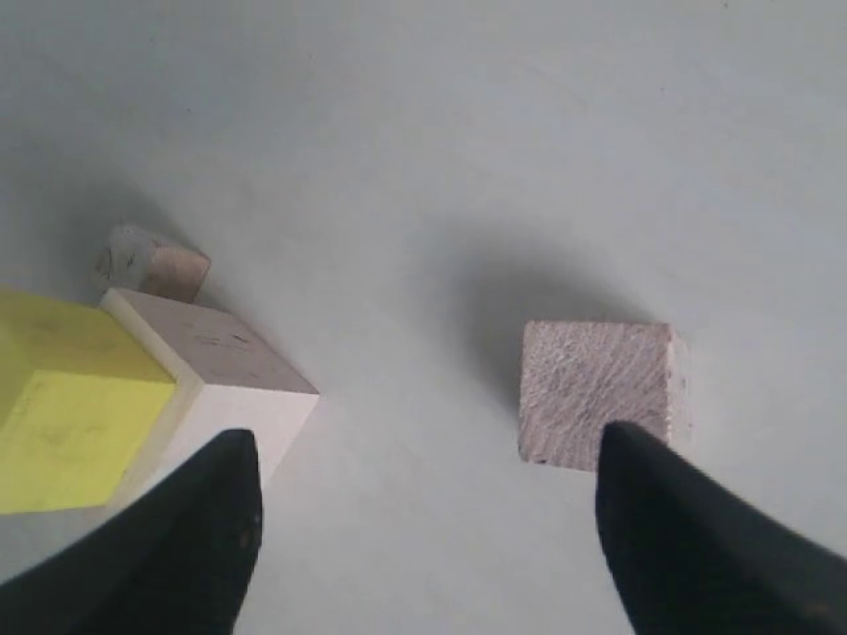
> does the gripper's pointing line pass within 2.6 cm of the wood cube located at <592, 376>
(Y/N)
N
> How much lateral travel brings the tool tip in line with the yellow cube located at <84, 393>? Reply in plain English.
12.0 cm to the left, approximately.
> Tell me how much farther the gripper must advance to line up with the yellow cube located at <84, 393>. Reply in plain English.
The yellow cube located at <84, 393> is 10.7 cm ahead.
> Robot self-check: advance 14 cm in gripper direction; still short of the wood cube located at <592, 376>? (Y/N)
N
